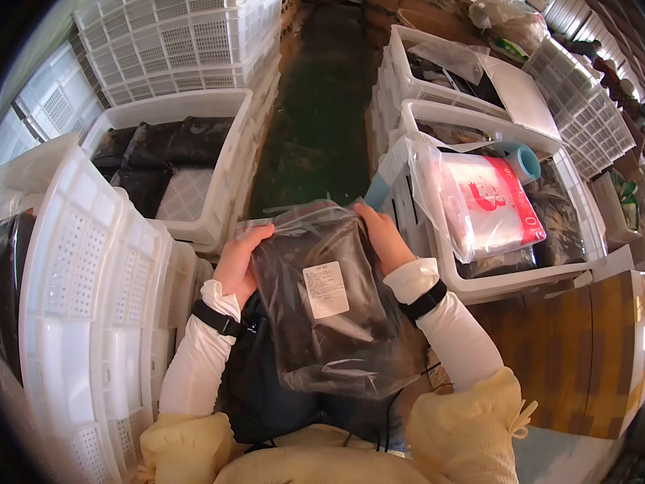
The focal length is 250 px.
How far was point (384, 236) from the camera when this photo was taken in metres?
0.32

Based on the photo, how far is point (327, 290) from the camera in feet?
1.05

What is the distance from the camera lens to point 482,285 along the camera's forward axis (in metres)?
0.31

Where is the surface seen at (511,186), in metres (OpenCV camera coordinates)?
(0.383, -0.117, 0.392)

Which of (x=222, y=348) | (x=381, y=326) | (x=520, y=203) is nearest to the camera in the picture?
(x=222, y=348)

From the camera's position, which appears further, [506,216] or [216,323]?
[506,216]

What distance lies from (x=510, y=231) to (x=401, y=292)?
0.791 ft

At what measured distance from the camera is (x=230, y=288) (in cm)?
28.8

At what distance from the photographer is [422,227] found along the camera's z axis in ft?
1.41

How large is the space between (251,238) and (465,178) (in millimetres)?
364

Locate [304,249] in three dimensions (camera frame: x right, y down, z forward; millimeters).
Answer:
(-23, 9, 325)

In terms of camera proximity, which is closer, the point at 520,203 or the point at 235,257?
the point at 235,257

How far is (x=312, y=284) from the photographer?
0.32 meters

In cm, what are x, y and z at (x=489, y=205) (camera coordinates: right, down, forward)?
(29.2, -6.7, 36.3)

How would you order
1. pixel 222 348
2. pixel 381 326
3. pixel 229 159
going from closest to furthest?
pixel 222 348, pixel 381 326, pixel 229 159

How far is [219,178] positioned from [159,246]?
8.94 inches

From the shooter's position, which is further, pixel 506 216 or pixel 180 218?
pixel 180 218

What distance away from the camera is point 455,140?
453mm

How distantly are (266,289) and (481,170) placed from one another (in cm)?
42.9

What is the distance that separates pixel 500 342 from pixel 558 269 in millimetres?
304

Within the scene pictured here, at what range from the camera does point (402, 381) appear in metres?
0.35

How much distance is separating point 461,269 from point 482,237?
6.2cm

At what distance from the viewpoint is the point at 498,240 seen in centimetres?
33.3
